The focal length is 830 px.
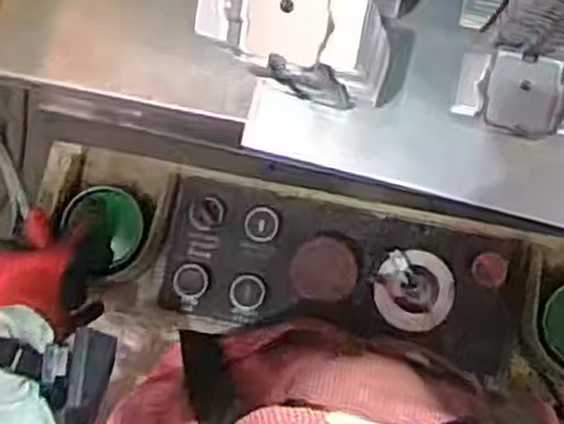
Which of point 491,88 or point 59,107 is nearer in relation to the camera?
point 491,88

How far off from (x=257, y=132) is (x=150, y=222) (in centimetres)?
15.9

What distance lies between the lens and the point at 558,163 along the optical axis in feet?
1.98

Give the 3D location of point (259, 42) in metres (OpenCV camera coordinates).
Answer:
(-0.012, -0.091, 0.445)

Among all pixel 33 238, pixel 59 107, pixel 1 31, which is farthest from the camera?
pixel 59 107

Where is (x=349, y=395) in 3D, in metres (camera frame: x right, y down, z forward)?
(0.043, 0.115, 0.523)

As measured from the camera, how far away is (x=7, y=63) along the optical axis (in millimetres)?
627

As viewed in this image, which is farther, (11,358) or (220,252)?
(220,252)

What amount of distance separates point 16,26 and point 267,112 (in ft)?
0.66

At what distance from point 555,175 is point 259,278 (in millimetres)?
270

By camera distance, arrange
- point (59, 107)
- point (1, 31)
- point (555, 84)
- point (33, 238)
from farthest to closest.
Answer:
point (59, 107) → point (33, 238) → point (1, 31) → point (555, 84)

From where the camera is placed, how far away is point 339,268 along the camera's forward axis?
2.357ft

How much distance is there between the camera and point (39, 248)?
68.9 cm

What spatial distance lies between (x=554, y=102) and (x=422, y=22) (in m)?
0.11

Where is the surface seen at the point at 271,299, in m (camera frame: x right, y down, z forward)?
(-0.009, 0.076, 0.731)

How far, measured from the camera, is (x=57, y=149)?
75.6 centimetres

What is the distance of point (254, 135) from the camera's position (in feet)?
2.00

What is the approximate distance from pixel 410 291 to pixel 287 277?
108 mm

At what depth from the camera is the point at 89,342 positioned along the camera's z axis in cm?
58.8

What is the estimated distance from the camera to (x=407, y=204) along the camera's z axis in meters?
0.74

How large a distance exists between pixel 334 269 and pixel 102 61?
25.8cm

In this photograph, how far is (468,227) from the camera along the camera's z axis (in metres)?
0.74

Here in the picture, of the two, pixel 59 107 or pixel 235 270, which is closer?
pixel 235 270
